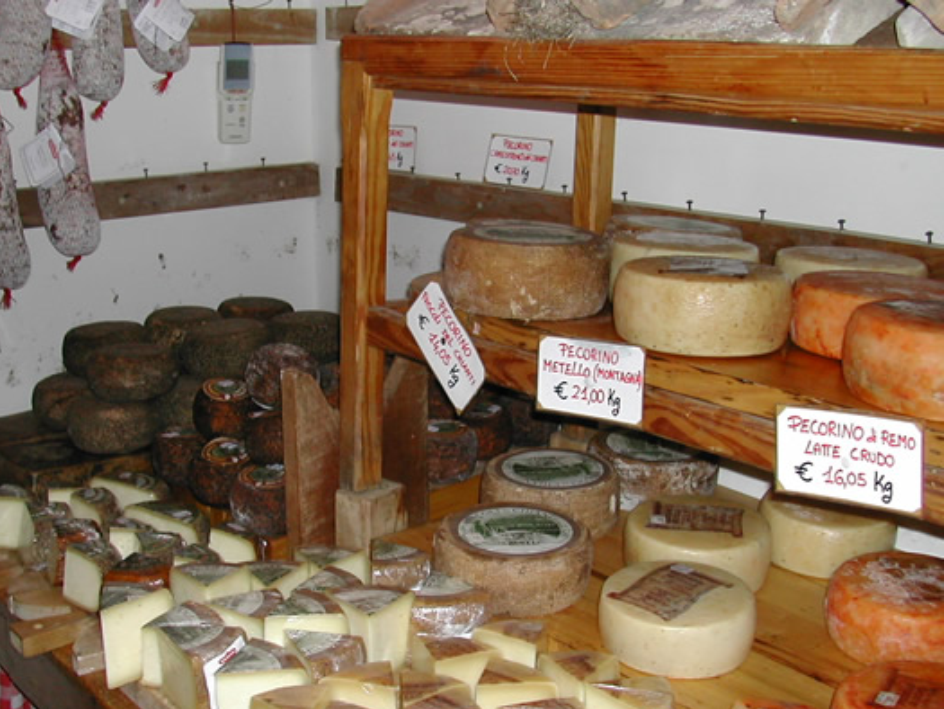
[request] please estimate depth for the white label tag at pixel (x=849, y=457)
Report lengths in feet. Leave out the unit.
[reply] 4.1
[request] is the cured sausage at pixel (x=76, y=184) thinner than 0.1 feet across
Write 1 for yes and 0 for no.
[reply] 0
[request] Is the white label tag at pixel (x=849, y=457) the larger one, or is the cured sausage at pixel (x=76, y=184)?
[reply] cured sausage
[request] Depth reading at the cured sausage at pixel (x=76, y=184)? Report lengths in feet. Leave out the unit.
[reply] 6.9
